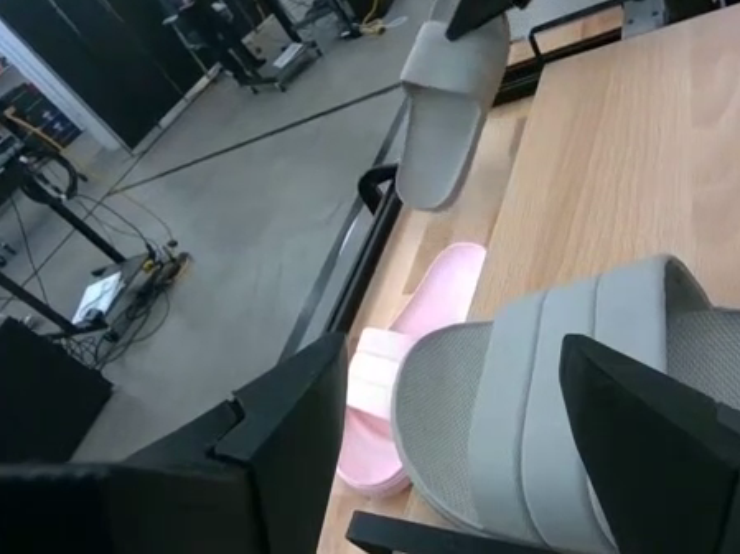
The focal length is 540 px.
Q1. Are the gripper fingertips closer than 0.21 metres to the pink slide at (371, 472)? (yes/no)
A1. No

